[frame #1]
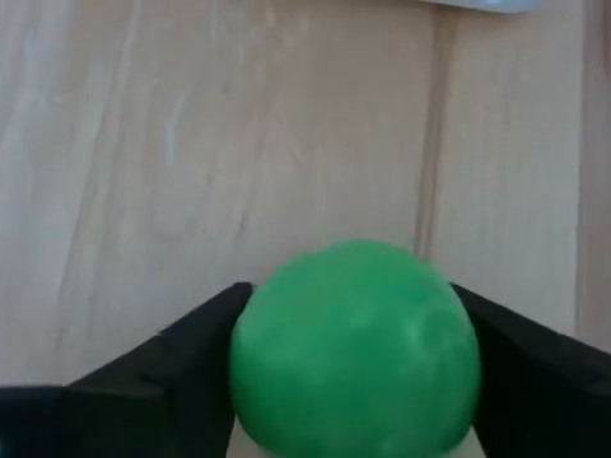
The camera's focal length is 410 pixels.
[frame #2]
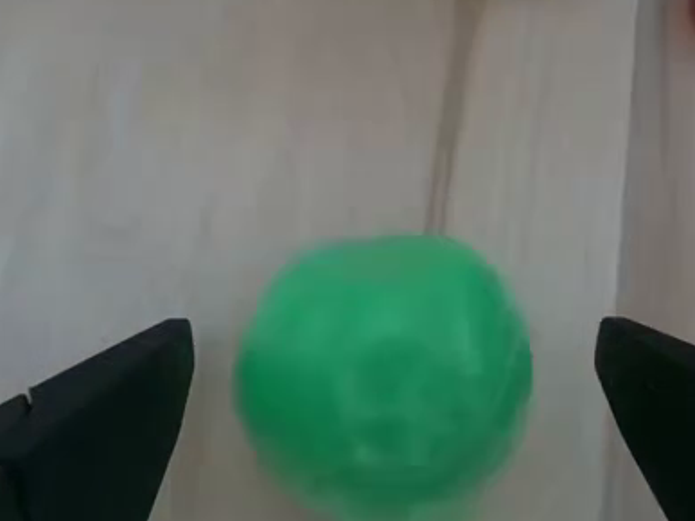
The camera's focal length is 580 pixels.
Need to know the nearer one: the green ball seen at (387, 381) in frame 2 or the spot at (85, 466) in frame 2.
The spot at (85, 466) in frame 2.
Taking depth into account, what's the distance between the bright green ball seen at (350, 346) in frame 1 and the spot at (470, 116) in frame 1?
8.7 centimetres.
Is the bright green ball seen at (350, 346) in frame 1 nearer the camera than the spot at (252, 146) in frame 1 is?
Yes.
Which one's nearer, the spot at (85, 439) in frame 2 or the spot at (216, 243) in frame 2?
The spot at (85, 439) in frame 2.
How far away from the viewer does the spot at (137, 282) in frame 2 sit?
12.6 centimetres.
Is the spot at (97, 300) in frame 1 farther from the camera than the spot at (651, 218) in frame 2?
No.
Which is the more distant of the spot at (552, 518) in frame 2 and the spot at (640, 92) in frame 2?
The spot at (640, 92) in frame 2.
